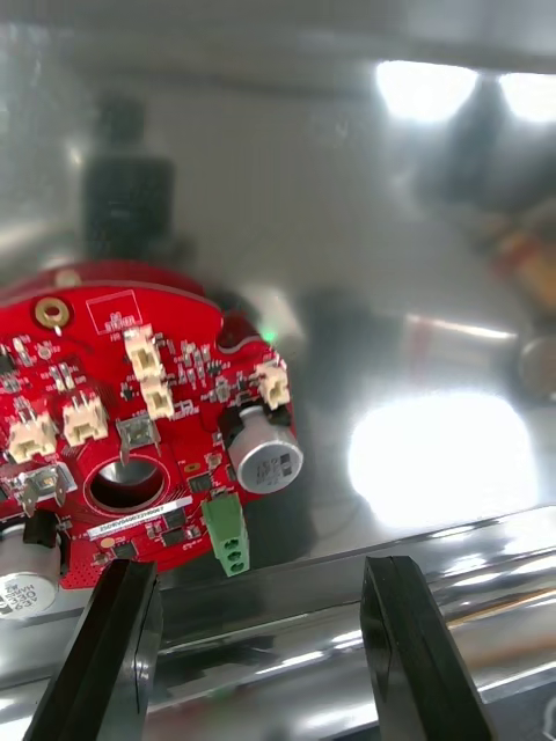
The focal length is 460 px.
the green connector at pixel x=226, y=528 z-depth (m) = 0.119
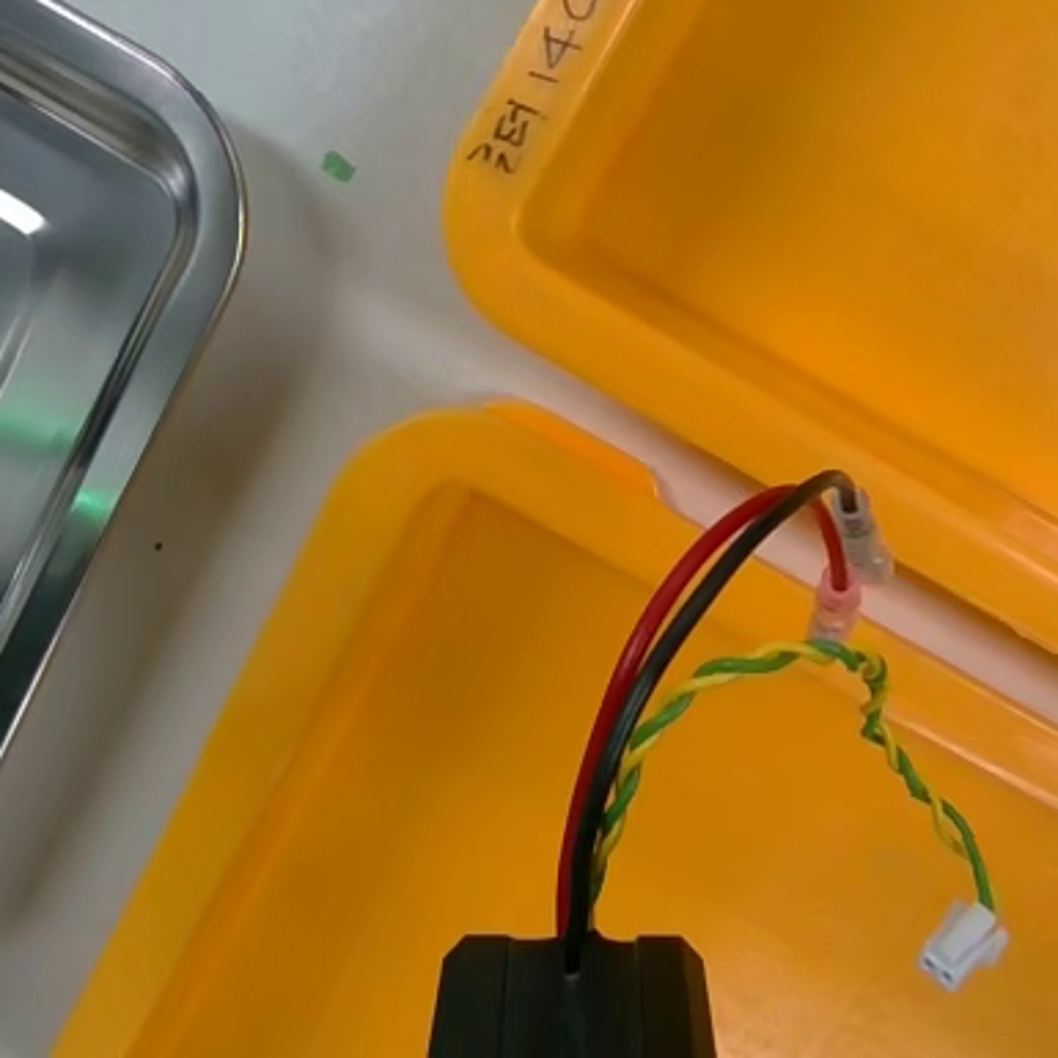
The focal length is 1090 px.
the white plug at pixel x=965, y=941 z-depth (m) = 0.282
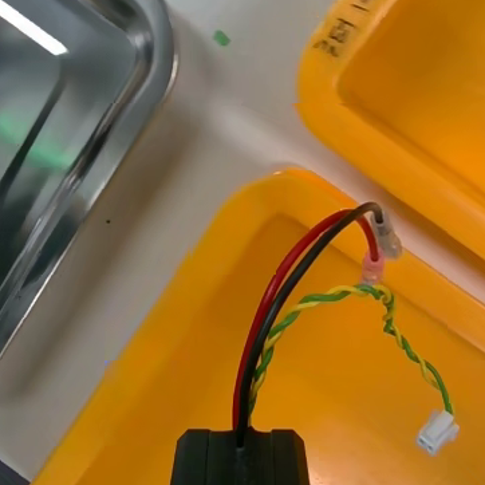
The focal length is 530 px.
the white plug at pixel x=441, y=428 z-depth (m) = 0.268
